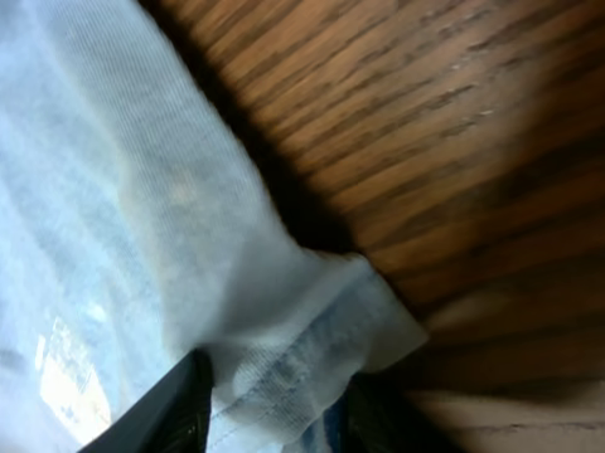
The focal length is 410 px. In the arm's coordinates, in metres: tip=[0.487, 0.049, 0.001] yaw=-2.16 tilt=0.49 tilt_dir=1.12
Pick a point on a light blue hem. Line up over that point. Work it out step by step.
Light blue hem: at (290, 364)
Spot straight below the gripper: (272, 374)
Gap right in the image ~ 0.004 m
Gap up in the image ~ 0.006 m
Image right, in the arm's axes = (cos(yaw), sin(yaw)) = (cos(-2.16), sin(-2.16)) = (-0.556, -0.831)
Image up, in the arm's axes = (-sin(yaw), cos(yaw)) = (0.831, -0.556)
Move = gap right * image right + gap up * image up = 0.004 * (-0.556, -0.831) + 0.006 * (0.831, -0.556) = (0.003, -0.007) m
Goal = tip + move = (0.487, 0.049) + (0.003, -0.007) = (0.490, 0.042) m
Length of the move = sqrt(0.003**2 + (-0.007)**2) = 0.008 m
Lined up before moving (within 0.02 m)? 0.008 < 0.02, so yes
